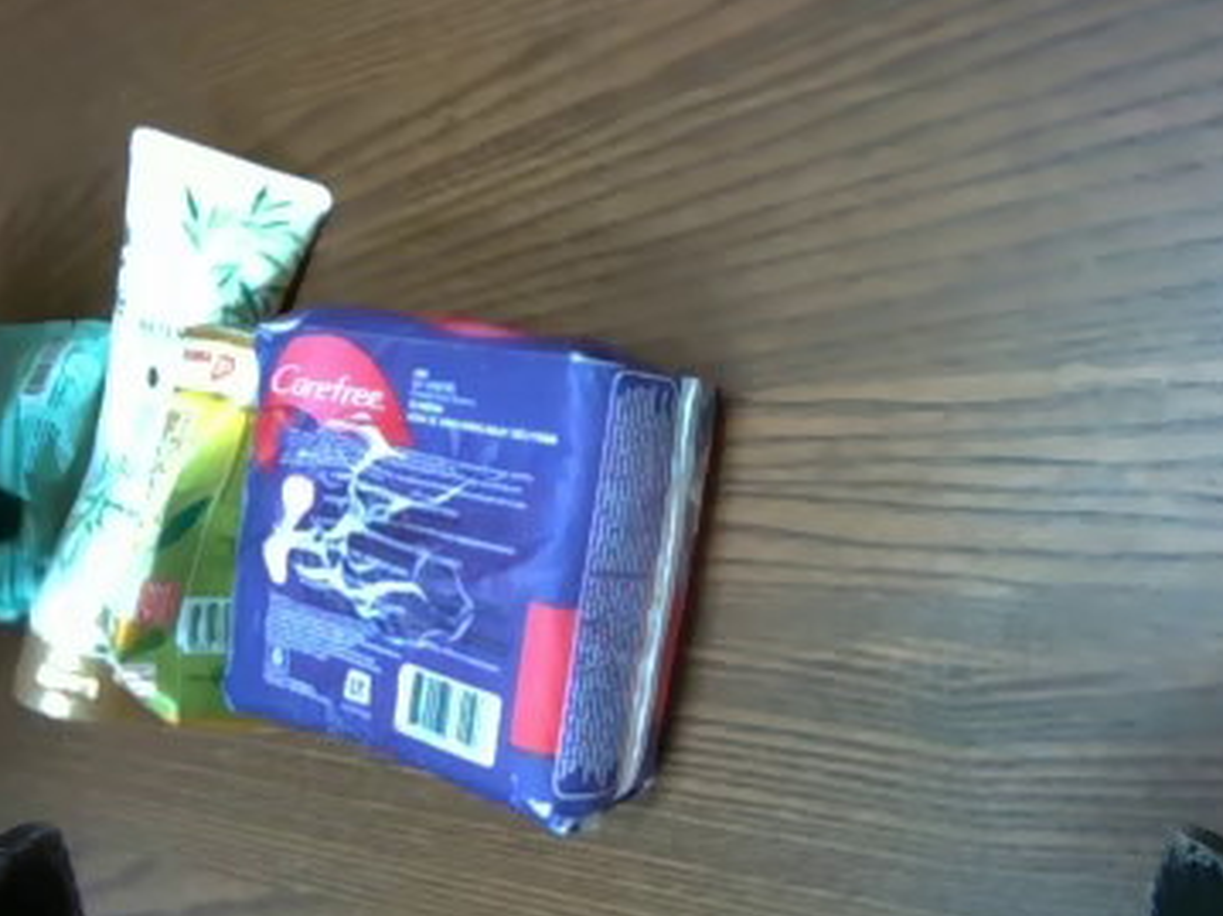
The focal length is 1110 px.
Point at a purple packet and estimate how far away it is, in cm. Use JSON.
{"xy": [465, 570], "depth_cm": 28.4}
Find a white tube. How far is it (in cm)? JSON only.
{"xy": [175, 352], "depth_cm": 37.6}
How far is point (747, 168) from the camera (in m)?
0.313
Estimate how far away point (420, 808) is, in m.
0.362
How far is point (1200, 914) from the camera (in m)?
0.087
